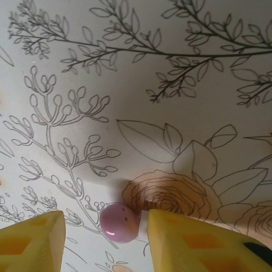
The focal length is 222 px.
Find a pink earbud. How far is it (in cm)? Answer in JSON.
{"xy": [119, 223], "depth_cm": 9.6}
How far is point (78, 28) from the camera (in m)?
0.070
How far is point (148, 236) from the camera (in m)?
0.093
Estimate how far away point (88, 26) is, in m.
0.069
